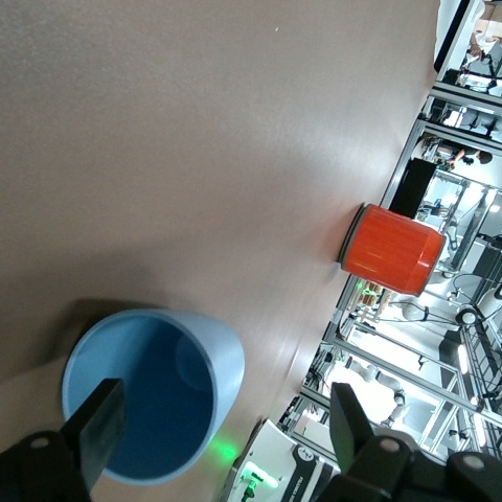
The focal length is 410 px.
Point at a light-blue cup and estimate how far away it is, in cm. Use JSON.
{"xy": [179, 361], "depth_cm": 28.1}
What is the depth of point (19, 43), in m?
0.12
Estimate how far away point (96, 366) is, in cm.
21.5
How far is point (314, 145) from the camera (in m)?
0.43
